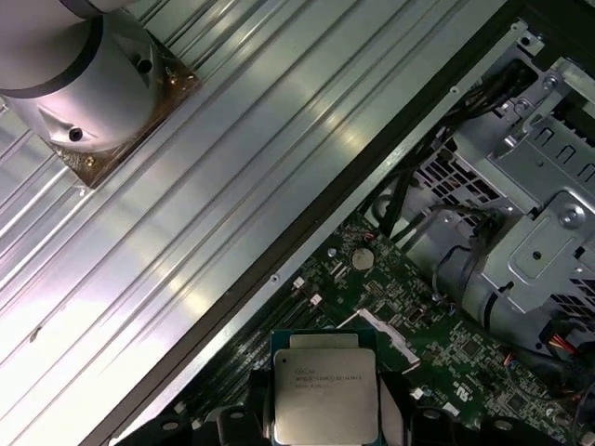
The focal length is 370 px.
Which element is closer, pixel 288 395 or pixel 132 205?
pixel 288 395

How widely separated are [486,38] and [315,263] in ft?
0.694

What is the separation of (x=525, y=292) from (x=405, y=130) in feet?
0.482

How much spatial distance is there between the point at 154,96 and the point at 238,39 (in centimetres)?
10.8

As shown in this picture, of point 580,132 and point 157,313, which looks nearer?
point 580,132

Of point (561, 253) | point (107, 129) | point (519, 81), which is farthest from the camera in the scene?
point (107, 129)

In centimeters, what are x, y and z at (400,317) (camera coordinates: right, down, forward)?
(9.3, 7.9, 32.8)

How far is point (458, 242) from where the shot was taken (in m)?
0.347

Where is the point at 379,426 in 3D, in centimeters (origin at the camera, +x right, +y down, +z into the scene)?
(3.4, 8.0, 14.8)

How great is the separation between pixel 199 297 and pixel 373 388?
9.93 inches

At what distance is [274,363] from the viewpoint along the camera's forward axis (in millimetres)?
152

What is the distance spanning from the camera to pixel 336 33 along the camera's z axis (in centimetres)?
38.6

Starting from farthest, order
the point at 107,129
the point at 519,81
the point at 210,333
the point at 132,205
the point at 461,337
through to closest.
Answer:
the point at 132,205, the point at 107,129, the point at 461,337, the point at 519,81, the point at 210,333

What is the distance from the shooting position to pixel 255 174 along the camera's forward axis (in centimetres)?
37.5

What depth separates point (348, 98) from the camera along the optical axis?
0.380m

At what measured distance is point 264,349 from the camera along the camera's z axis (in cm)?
32.8

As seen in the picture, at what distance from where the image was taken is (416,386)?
32.1 centimetres

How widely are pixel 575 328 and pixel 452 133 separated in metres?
0.214

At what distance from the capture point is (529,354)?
0.307m

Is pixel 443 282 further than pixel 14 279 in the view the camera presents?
No

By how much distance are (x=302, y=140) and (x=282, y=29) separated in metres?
0.124

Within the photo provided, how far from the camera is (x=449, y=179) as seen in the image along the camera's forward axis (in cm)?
30.2

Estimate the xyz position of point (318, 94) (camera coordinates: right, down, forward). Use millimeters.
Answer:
(23, -139, 381)
